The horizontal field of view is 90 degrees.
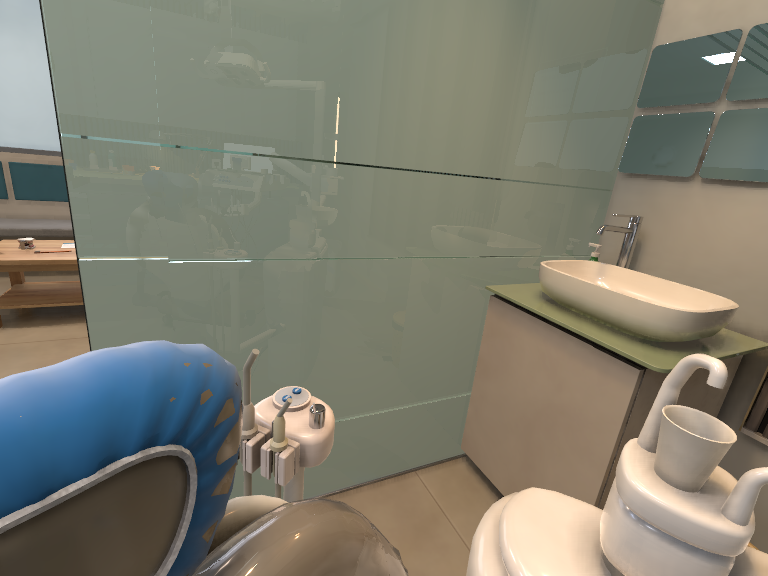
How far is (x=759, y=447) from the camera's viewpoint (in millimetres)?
1167

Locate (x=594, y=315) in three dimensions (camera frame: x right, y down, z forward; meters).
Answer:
(0.611, 0.080, 1.120)

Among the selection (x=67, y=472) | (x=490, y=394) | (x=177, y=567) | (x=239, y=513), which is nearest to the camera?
(x=67, y=472)

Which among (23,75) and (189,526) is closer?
(189,526)

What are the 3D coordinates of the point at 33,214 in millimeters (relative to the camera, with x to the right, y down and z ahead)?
(-2955, -620, 3254)

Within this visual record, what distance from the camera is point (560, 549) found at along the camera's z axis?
50.4 centimetres

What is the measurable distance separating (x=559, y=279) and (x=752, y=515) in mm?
862

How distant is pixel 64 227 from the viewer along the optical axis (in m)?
3.047

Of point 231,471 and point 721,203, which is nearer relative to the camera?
point 231,471

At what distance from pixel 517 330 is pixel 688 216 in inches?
27.43

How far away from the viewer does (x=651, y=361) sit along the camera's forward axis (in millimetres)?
916

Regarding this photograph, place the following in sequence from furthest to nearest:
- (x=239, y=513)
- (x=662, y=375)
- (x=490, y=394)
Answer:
(x=490, y=394)
(x=662, y=375)
(x=239, y=513)

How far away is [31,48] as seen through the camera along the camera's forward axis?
9.761 ft

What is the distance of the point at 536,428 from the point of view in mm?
1247

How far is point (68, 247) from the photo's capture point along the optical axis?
254.6 centimetres

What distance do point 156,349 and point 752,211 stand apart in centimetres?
157.0

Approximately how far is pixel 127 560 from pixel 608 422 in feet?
3.684

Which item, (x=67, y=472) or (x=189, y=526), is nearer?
(x=67, y=472)

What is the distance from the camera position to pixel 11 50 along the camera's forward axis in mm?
2933

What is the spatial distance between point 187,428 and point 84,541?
0.061 m

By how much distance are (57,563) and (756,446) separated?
1.662 metres

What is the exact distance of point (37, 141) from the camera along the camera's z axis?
315.8cm

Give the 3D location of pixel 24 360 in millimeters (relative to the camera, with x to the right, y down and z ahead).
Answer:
(-1877, 379, 2016)
